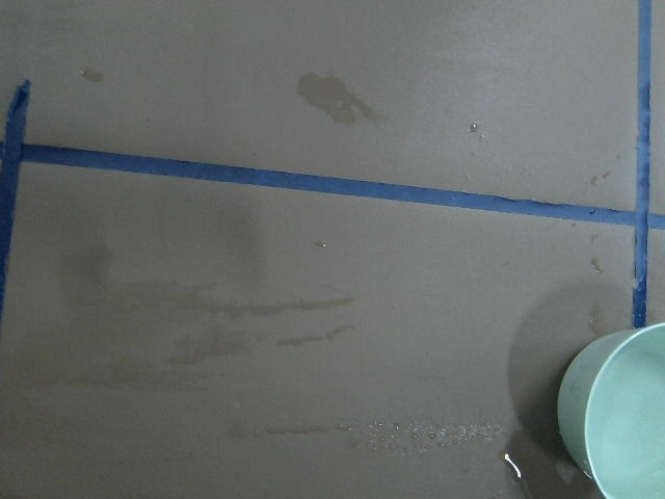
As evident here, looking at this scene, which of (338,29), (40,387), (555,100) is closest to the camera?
(40,387)

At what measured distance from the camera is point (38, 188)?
0.882 feet

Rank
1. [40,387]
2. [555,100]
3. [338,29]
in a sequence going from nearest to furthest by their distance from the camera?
[40,387], [338,29], [555,100]

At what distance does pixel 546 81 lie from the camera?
1.055 feet

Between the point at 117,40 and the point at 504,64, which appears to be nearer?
the point at 117,40

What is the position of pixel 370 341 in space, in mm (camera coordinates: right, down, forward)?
(23, 54, 294)

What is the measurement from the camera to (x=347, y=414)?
0.950ft

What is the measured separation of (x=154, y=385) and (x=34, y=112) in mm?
167

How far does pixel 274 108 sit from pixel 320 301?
0.12 meters

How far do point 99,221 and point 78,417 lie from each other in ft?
0.36

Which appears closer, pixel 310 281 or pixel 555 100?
pixel 310 281

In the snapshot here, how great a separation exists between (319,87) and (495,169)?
0.406 feet

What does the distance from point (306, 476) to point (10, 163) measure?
0.800 feet

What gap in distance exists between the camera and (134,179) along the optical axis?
10.93 inches

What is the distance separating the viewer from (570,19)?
0.33 meters

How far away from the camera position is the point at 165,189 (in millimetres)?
280

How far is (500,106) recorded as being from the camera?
31.5 cm

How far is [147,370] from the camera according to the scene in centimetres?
27.3

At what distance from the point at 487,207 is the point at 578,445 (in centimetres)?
15.0

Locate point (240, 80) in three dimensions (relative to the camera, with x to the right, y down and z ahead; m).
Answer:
(-0.055, -0.103, 0.290)

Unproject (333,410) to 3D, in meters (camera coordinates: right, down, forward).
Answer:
(0.000, 0.094, 0.288)

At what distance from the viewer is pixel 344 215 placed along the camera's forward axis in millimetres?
296

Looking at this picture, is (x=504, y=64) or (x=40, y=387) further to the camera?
(x=504, y=64)
